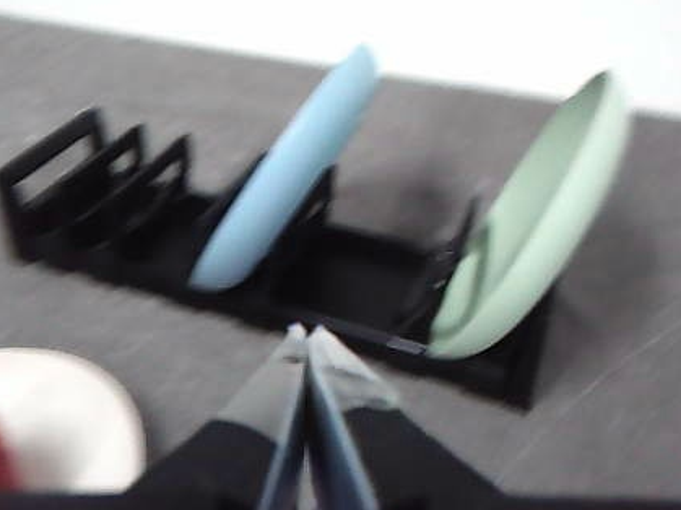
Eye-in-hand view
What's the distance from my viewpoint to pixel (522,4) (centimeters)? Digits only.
76.0

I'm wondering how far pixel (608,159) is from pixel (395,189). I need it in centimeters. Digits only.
30.9

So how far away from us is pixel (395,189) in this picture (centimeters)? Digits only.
66.6

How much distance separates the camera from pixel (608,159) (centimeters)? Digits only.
36.8

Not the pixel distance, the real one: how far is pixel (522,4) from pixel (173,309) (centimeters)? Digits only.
49.0

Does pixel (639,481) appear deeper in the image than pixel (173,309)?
no

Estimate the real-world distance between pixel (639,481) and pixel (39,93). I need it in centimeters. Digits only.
69.4

